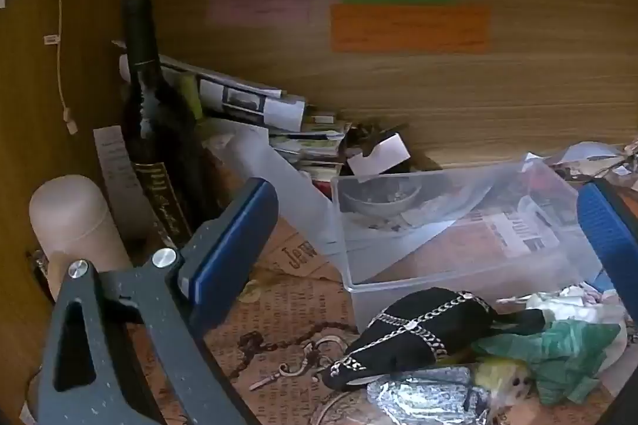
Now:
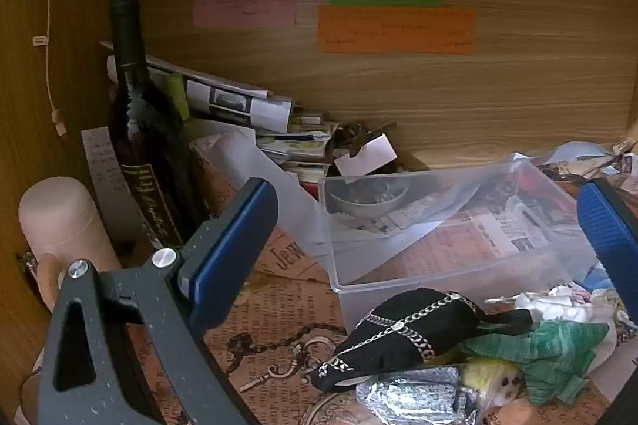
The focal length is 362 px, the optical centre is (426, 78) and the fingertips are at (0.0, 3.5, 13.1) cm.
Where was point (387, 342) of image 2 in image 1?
[400, 342]
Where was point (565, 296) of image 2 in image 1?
[577, 296]
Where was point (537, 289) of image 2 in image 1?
[549, 289]
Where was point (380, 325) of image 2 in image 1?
[392, 324]
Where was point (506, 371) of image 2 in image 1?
[518, 371]
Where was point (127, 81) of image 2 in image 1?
[139, 80]
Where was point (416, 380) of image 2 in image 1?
[427, 379]
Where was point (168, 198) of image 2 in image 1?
[181, 197]
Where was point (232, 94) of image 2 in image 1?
[245, 93]
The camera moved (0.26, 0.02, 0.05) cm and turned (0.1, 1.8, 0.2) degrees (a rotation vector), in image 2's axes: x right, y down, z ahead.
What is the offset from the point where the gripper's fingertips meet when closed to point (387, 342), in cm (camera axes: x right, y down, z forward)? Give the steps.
In image 1: (400, 342)
Lens distortion: too large to triangulate
Estimated depth ≈ 17.5 cm
Right of the camera ≈ -2.4 cm
Down from the camera ≈ 16.1 cm
From the fingertips = (right, down, depth) - fingertips = (-2.4, 16.1, 17.5) - (0.0, 3.5, 13.1) = (-2.4, 12.6, 4.4) cm
Between the fingers? no
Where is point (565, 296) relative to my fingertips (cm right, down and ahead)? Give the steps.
In image 1: (577, 296)
Lens distortion: too large to triangulate
Estimated depth ≈ 25.0 cm
Right of the camera ≈ 11.8 cm
Down from the camera ≈ 18.5 cm
From the fingertips = (right, down, depth) - fingertips = (11.8, 18.5, 25.0) - (0.0, 3.5, 13.1) = (11.8, 15.0, 11.9) cm
Between the fingers? no
